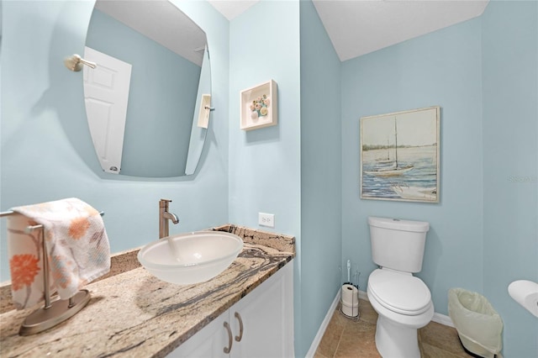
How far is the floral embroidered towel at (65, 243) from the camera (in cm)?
56.9
